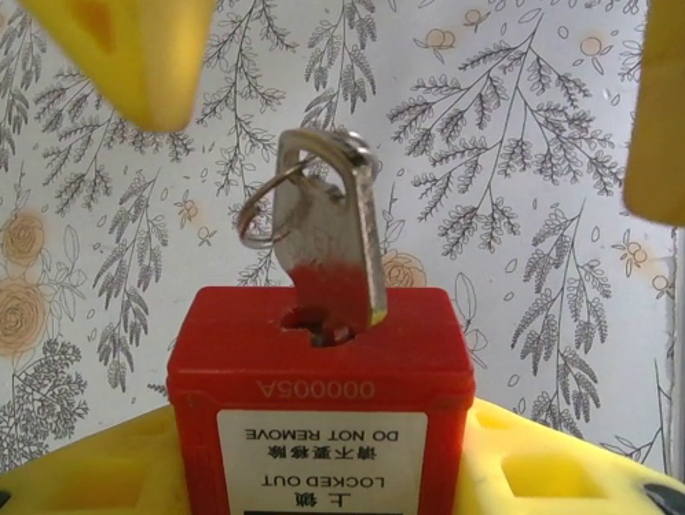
The depth of the key at (x=334, y=252) is 67 millimeters.
The distance of the red padlock at (x=322, y=377) from the key at (x=334, y=252) is about 15 millimeters.
Relative to the camera, the red padlock at (x=322, y=377) sits at a depth of 65 millimeters.
Relative to the camera, the spot at (x=268, y=120) sits at a depth of 264 millimeters.
Relative to the camera, the spot at (x=103, y=470) sits at a depth of 69 millimeters.
The spot at (x=171, y=75) lies at a distance from the spot at (x=103, y=470) of about 52 millimeters.
Comparing the spot at (x=202, y=482) with the spot at (x=213, y=230), the nearer to the camera is the spot at (x=202, y=482).
Of the two, the spot at (x=495, y=193) and the spot at (x=171, y=75), the one nearest the camera is the spot at (x=171, y=75).
